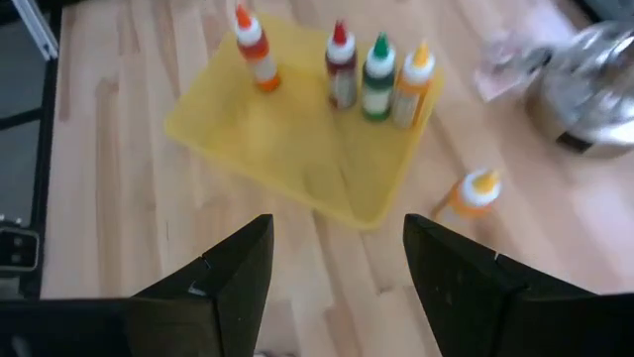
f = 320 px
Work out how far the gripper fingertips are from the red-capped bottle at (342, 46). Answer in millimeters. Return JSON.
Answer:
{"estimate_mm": 253}
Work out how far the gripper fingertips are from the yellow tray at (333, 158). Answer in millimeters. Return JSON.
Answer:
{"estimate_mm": 274}
